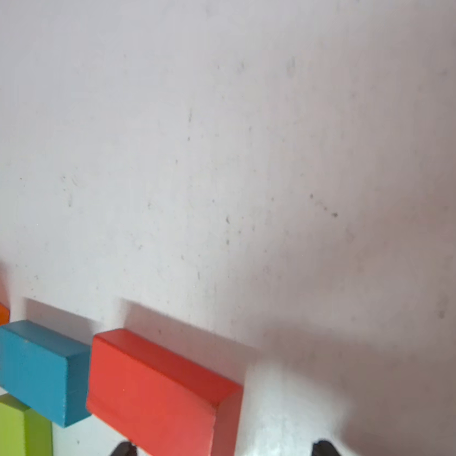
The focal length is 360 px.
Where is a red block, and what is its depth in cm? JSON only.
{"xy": [170, 404], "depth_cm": 11.7}
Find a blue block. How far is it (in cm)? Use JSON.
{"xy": [44, 361], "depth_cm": 15.9}
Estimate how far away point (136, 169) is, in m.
0.143
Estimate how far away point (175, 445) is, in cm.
11.7
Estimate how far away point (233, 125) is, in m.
0.118
